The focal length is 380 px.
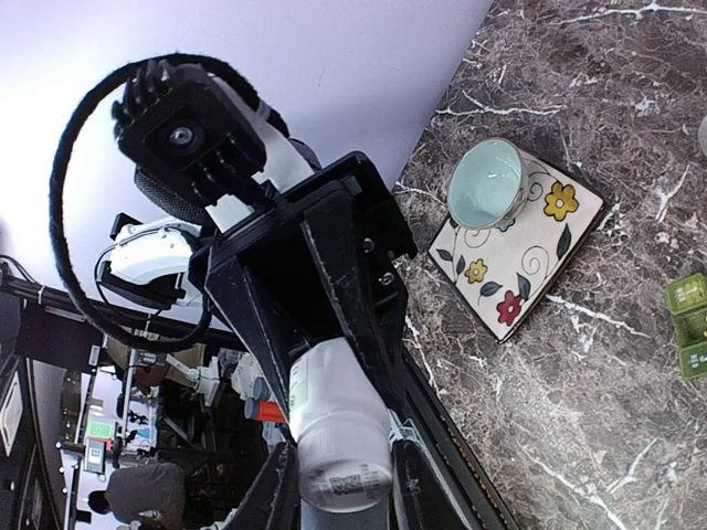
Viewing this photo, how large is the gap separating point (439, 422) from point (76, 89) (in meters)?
0.787

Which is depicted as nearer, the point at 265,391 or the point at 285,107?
the point at 285,107

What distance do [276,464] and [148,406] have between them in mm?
3875

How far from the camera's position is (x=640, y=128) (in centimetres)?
31.5

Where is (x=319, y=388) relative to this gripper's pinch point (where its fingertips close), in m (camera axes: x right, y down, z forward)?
(-0.007, -0.017, 0.009)

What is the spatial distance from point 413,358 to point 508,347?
17.0cm

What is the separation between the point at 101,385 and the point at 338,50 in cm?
389.4

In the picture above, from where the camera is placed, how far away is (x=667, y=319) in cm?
26.1

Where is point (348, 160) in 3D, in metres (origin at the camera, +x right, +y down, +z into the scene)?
(0.002, -0.046, 0.161)

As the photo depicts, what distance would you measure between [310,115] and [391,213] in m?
0.559

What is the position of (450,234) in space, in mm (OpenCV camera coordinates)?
(157, -46, 539)

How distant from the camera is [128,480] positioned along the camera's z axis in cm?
203.8

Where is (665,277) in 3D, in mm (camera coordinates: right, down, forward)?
(309, 11, 272)

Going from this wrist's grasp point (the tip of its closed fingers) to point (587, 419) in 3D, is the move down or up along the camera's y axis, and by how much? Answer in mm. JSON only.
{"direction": "down", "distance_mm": 103}

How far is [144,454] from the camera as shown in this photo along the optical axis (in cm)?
285.3

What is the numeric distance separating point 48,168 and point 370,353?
729 mm

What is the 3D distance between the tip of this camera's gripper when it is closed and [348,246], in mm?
70

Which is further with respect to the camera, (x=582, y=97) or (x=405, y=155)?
(x=405, y=155)

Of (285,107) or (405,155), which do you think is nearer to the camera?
(285,107)

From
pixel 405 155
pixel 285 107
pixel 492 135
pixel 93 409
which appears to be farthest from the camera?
pixel 93 409

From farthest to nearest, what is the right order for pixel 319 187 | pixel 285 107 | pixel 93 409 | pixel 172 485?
1. pixel 93 409
2. pixel 172 485
3. pixel 285 107
4. pixel 319 187

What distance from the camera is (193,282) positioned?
0.557ft

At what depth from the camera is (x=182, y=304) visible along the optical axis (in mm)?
474

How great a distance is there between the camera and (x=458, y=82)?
24.58 inches

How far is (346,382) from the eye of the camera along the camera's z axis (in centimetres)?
10.4

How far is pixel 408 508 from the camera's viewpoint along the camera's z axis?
0.214 feet

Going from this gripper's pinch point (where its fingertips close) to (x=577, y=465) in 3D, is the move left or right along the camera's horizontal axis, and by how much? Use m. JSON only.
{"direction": "right", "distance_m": 0.237}
